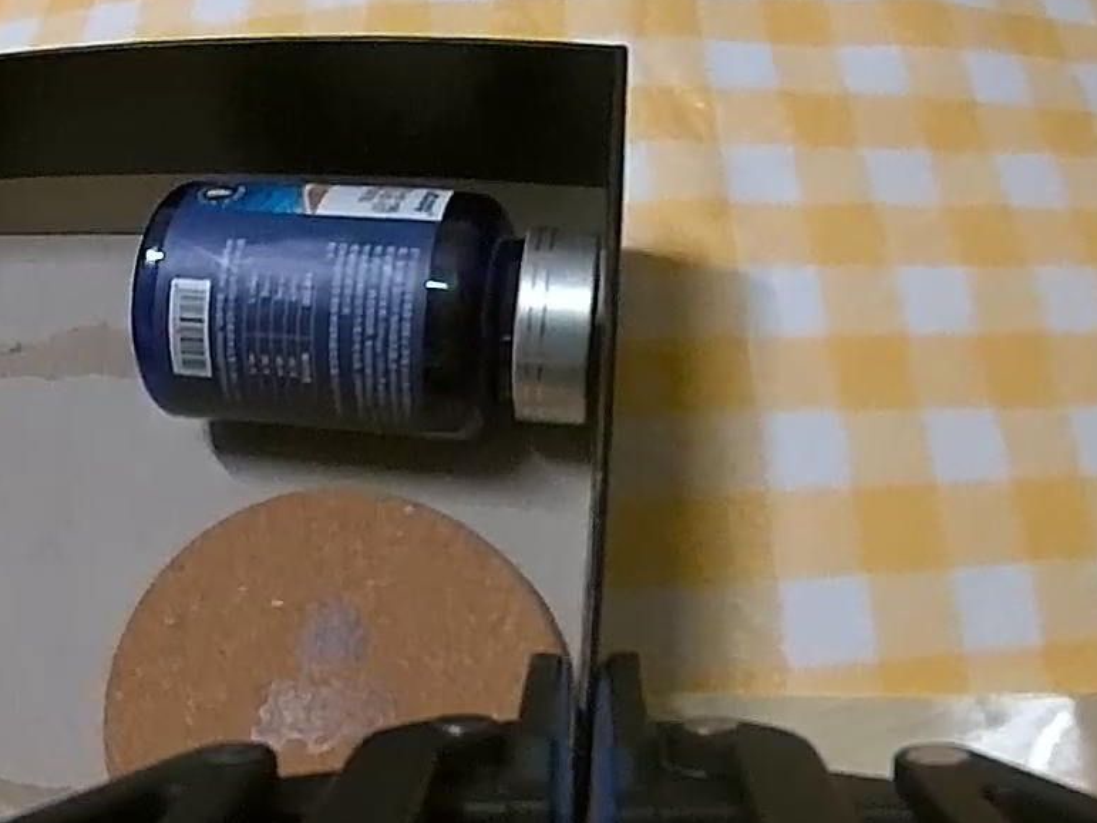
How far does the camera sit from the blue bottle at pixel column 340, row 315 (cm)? Approx. 19.7 centimeters
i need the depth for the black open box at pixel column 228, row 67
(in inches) Approx. 8.3 inches
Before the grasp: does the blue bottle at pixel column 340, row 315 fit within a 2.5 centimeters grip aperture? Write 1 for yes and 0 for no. 0
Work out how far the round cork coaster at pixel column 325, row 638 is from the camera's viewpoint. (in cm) Approx. 20.9 centimeters
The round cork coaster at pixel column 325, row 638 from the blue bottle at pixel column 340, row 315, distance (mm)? Approx. 66 millimeters
